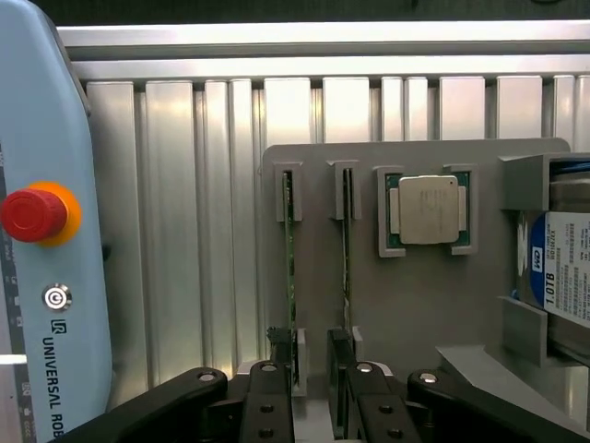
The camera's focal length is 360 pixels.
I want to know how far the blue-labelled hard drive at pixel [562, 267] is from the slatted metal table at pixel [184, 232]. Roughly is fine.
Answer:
Roughly 23 cm.
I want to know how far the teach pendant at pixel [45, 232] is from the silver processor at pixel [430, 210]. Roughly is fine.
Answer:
Roughly 22 cm.
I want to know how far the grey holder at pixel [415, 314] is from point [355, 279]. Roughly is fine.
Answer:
Roughly 5 cm.
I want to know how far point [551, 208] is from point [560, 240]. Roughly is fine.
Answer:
Roughly 2 cm.
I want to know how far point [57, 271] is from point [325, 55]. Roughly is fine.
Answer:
Roughly 22 cm.
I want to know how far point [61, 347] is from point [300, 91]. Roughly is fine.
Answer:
Roughly 22 cm.
